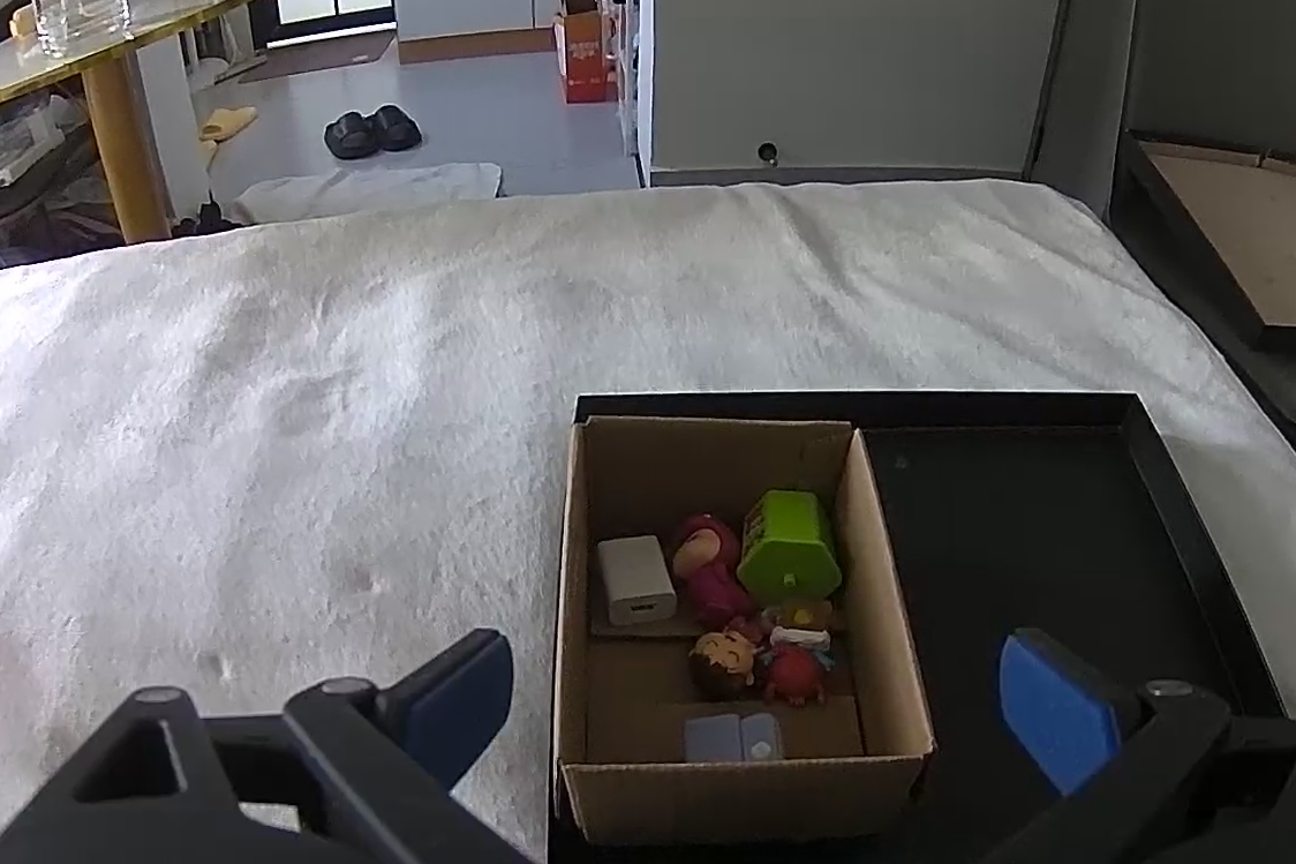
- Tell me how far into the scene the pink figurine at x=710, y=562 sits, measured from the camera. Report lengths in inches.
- 17.5 inches
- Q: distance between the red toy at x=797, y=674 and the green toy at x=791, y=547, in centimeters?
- 6.5 centimeters
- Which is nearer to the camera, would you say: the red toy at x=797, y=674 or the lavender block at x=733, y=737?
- the lavender block
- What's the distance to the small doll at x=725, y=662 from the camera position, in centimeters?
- 41.1 centimeters
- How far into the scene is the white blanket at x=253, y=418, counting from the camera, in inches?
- 22.4 inches
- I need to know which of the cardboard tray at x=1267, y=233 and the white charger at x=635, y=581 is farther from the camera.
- the cardboard tray
